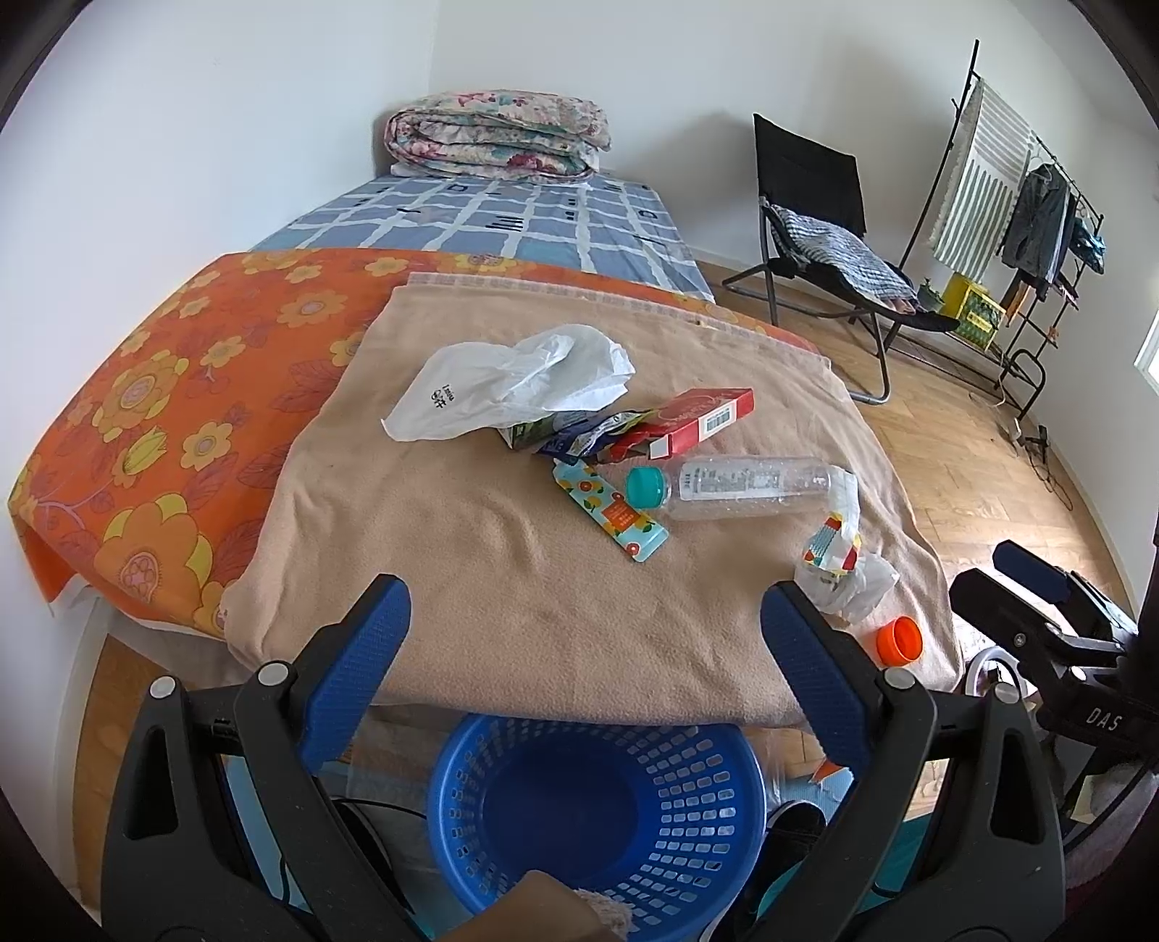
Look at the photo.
Comparing the red carton seen at x=689, y=421 with the tan blanket seen at x=508, y=580, the nearer to the camera is the tan blanket.
The estimated depth of the blue basket seen at x=595, y=812 from the camera is 0.41m.
In real life, the white plastic bag seen at x=508, y=381 is about 0.19m long.
The orange cap seen at x=899, y=642 appears at a camera distance of 0.30m.
